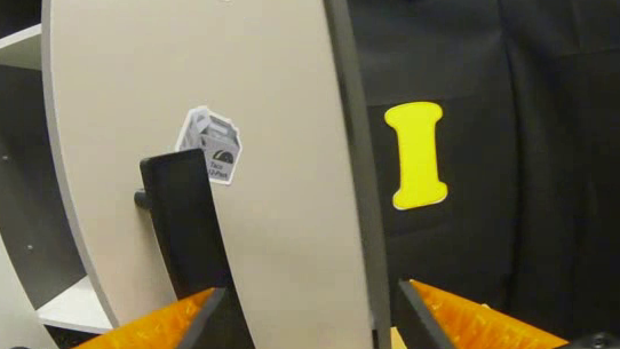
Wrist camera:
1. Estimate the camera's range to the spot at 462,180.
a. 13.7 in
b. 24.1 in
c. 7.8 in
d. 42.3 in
d
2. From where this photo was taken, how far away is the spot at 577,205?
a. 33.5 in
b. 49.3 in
a
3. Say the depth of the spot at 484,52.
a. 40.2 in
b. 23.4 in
a
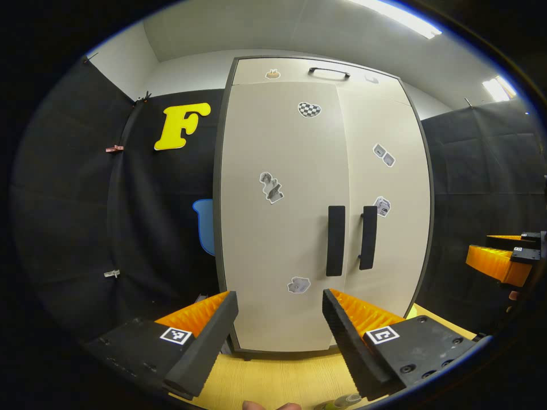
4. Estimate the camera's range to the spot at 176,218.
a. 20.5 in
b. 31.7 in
b
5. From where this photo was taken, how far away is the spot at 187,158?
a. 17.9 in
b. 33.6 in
b
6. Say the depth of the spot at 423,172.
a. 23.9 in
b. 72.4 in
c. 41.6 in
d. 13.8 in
d
